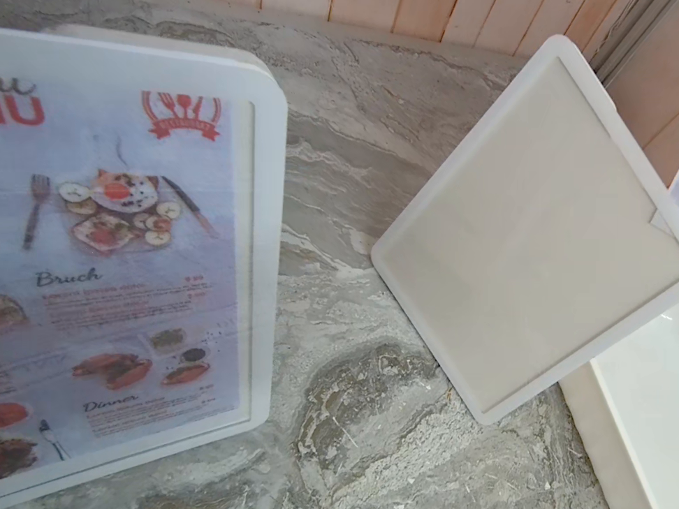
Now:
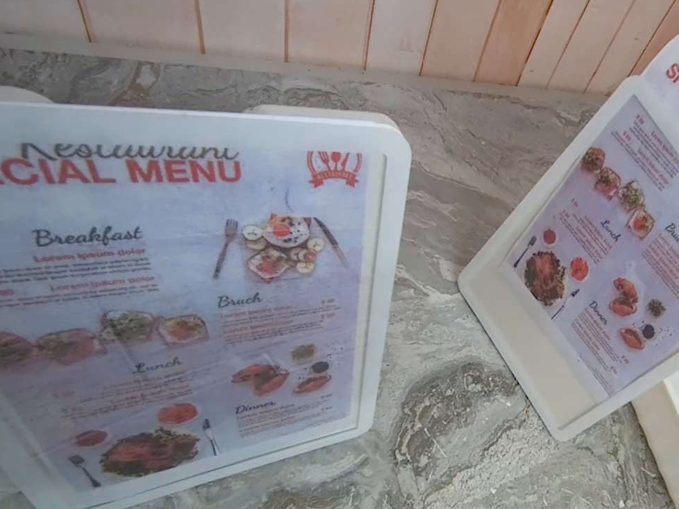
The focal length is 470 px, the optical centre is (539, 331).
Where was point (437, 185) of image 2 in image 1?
[348, 146]
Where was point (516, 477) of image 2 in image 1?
[436, 464]
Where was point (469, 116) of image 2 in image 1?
[385, 72]
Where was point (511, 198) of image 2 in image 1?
[432, 164]
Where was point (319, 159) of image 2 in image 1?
[160, 102]
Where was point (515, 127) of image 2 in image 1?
[438, 87]
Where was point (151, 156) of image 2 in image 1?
out of view
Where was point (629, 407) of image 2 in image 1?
[556, 387]
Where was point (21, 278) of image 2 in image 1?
out of view
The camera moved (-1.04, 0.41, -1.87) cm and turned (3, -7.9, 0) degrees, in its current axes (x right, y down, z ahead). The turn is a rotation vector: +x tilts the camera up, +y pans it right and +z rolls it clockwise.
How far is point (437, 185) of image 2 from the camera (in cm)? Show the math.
In image 1: (348, 146)
Lens distortion: small, but non-square pixels can throw off triangulation
Depth ≈ 45.6 cm
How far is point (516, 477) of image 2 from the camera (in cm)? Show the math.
In image 1: (436, 464)
Lens distortion: small, but non-square pixels can throw off triangulation
Depth ≈ 37.5 cm
